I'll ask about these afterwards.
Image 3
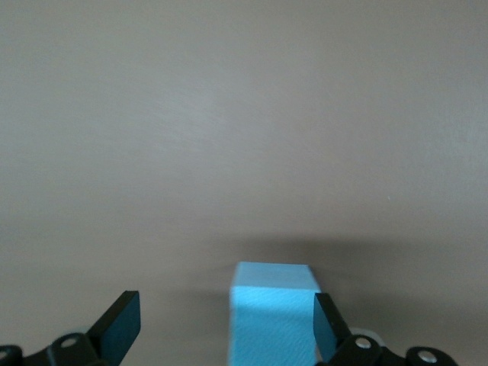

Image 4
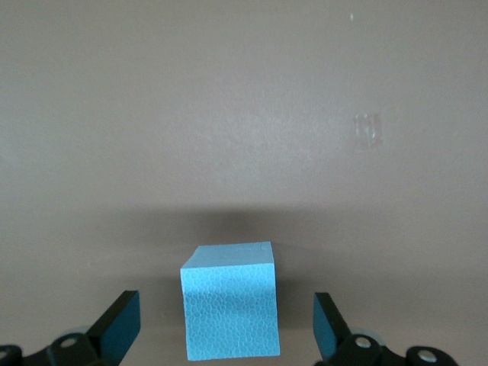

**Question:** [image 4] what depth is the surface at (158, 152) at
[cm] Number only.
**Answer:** 24.2

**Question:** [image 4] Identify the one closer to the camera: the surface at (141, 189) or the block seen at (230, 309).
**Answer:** block seen at (230, 309)

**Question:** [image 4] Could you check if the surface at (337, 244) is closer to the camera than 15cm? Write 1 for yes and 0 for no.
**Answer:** 0

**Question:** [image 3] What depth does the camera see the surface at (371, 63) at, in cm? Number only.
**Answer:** 24.6

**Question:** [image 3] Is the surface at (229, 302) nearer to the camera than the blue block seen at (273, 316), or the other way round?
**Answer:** blue block seen at (273, 316)

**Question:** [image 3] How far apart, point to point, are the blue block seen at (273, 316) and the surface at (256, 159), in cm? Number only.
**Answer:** 12.6

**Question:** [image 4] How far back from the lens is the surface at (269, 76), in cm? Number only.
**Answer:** 23.7

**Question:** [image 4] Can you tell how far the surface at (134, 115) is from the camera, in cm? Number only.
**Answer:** 24.1

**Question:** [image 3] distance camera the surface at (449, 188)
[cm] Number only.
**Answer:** 24.6

